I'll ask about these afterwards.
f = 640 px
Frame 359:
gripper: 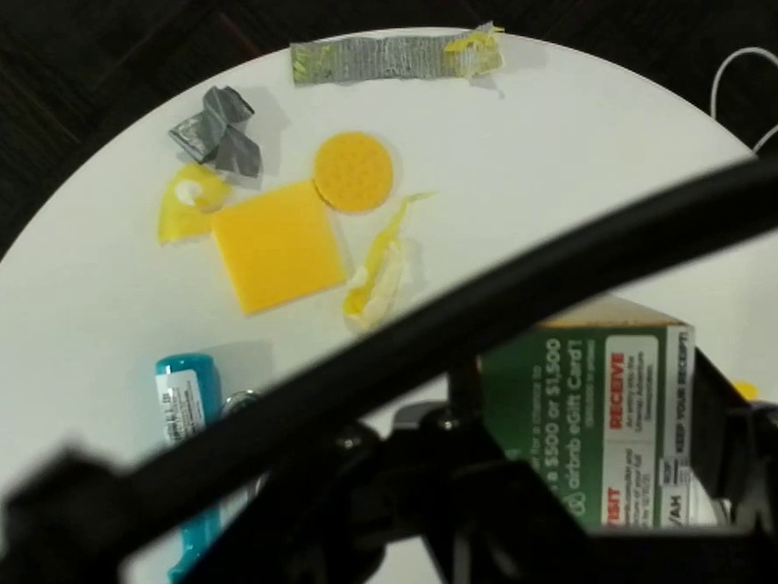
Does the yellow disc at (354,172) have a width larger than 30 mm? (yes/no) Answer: yes
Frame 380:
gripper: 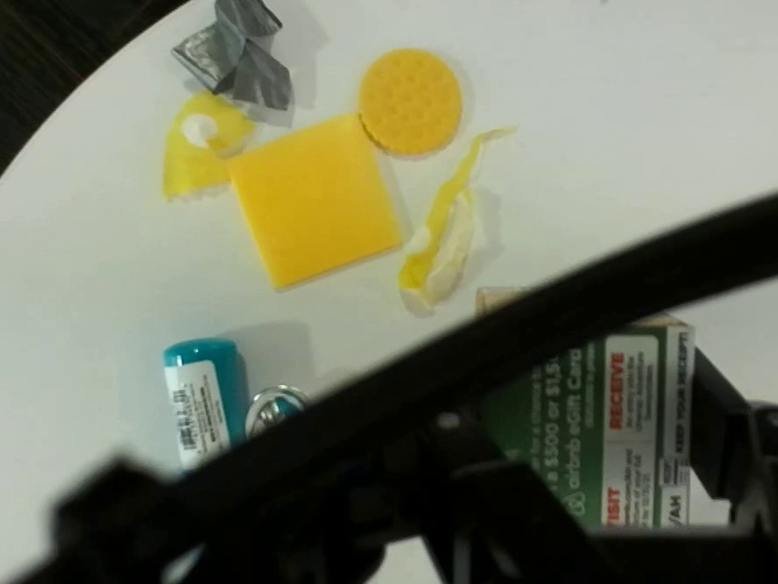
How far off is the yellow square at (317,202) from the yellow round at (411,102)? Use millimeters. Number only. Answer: 63
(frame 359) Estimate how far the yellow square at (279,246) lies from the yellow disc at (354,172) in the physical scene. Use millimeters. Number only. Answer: 63
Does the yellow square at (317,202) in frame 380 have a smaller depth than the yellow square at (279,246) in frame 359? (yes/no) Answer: yes
